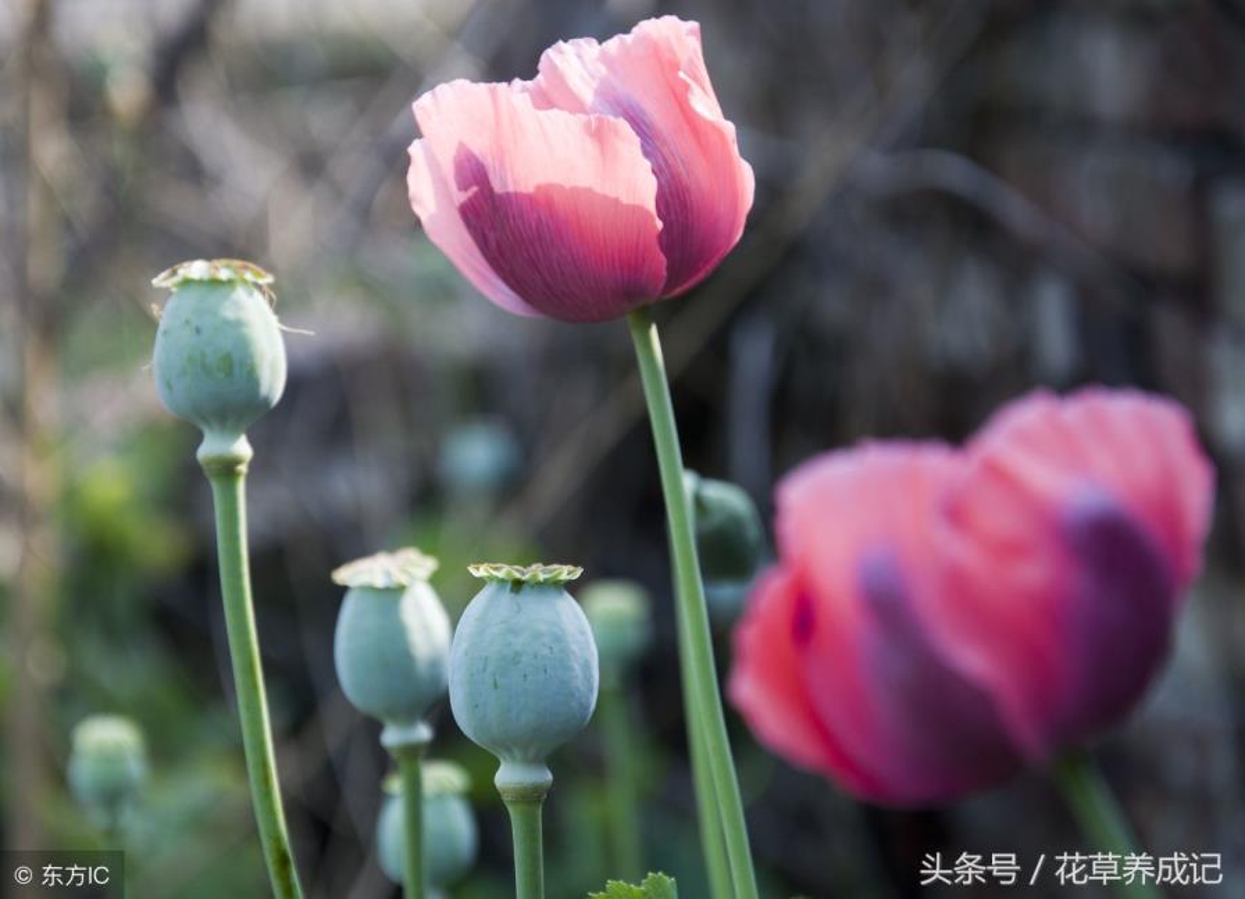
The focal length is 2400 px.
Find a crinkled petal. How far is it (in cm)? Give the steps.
Location: (1074, 556)
Edges: (1027, 751), (1113, 392)
Span in pixels = √((1113 − 1027)² + (751 − 392)²) = 369 px
Actual span ≈ 6.6 cm
Depth = focal length × actual span / span in pixels = 2400 × 6.6 / 369 = 42.9 cm
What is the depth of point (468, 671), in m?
0.336
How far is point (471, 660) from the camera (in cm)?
33.5
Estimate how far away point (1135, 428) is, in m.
0.423
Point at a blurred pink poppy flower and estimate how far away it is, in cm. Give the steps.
Location: (974, 594)
Edges: (753, 727), (1204, 456)
Span in pixels = √((1204 − 753)² + (727 − 456)²) = 526 px
Actual span ≈ 9.5 cm
Depth = focal length × actual span / span in pixels = 2400 × 9.5 / 526 = 43.3 cm
